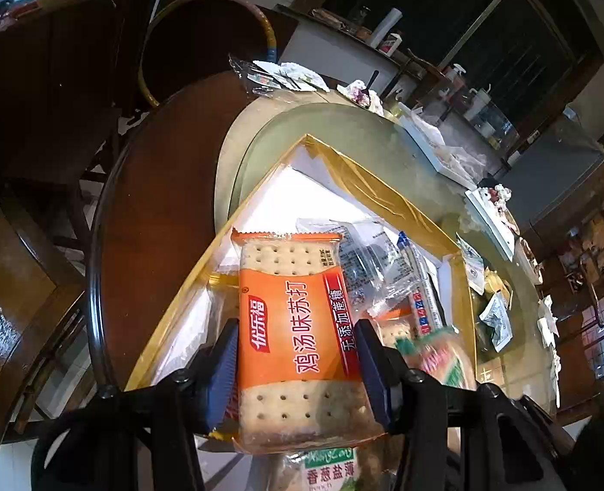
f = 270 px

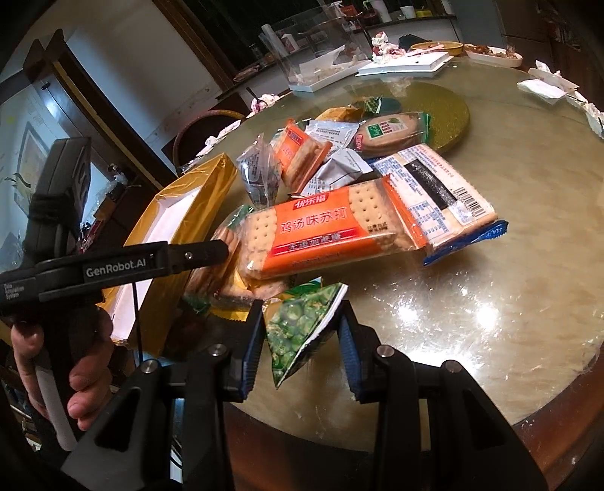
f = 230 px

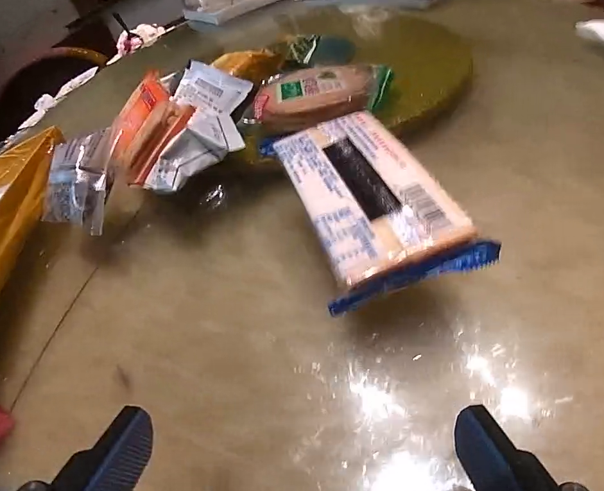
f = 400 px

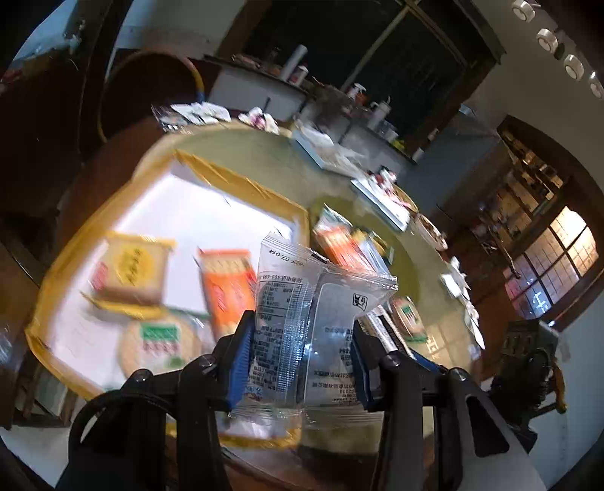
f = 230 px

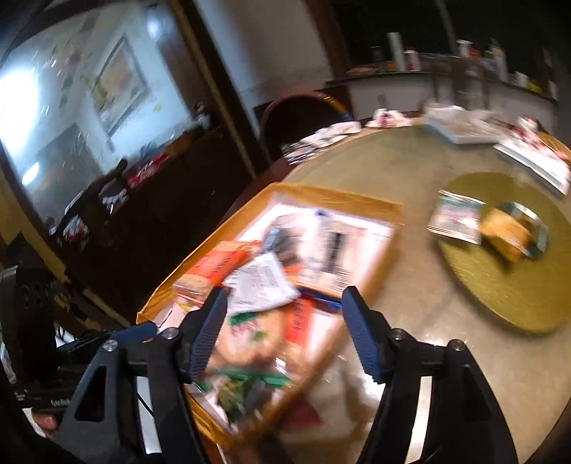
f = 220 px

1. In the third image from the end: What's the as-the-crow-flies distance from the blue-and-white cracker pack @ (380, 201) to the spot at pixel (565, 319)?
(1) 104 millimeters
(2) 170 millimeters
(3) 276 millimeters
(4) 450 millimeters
(1) 104 millimeters
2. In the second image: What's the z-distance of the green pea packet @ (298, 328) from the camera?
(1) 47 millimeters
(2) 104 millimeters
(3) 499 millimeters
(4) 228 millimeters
(2) 104 millimeters
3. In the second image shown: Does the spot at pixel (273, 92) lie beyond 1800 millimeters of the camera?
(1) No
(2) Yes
(1) No
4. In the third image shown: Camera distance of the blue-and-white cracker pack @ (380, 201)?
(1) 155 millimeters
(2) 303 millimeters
(1) 155 millimeters
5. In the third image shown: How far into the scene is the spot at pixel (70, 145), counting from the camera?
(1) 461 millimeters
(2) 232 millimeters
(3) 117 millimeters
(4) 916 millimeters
(2) 232 millimeters
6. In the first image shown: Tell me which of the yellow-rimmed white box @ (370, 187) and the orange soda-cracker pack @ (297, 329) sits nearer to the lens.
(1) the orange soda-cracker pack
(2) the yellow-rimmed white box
(1) the orange soda-cracker pack
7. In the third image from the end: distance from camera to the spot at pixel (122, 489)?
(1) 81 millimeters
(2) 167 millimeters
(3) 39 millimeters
(1) 81 millimeters
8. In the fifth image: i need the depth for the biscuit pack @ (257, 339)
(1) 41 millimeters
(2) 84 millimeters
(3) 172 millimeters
(3) 172 millimeters
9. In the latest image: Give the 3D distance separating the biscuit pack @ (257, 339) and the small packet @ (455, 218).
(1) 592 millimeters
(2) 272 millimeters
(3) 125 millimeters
(2) 272 millimeters
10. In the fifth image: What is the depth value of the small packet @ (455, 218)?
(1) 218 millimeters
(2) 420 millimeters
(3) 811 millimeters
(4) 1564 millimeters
(1) 218 millimeters
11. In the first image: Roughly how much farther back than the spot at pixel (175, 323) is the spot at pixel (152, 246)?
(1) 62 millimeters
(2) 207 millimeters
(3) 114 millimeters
(1) 62 millimeters
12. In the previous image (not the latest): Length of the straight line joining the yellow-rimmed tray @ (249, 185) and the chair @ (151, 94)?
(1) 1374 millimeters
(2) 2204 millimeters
(1) 1374 millimeters
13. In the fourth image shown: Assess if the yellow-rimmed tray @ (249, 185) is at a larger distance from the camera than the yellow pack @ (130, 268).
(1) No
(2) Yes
(2) Yes
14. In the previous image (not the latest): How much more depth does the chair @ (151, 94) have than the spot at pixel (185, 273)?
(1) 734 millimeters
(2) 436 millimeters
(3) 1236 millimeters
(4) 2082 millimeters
(1) 734 millimeters
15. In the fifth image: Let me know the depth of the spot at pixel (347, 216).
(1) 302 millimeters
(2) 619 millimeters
(1) 302 millimeters
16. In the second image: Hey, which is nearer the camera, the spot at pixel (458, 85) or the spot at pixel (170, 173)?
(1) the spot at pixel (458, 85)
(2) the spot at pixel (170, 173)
(1) the spot at pixel (458, 85)
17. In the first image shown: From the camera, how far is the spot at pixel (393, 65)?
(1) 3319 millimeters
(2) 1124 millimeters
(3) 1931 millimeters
(2) 1124 millimeters
